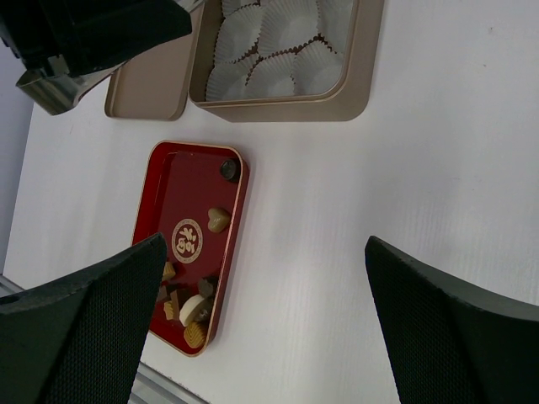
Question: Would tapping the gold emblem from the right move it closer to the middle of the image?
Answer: No.

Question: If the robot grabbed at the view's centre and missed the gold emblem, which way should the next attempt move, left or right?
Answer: Left.

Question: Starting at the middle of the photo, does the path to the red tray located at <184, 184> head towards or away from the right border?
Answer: Away from.

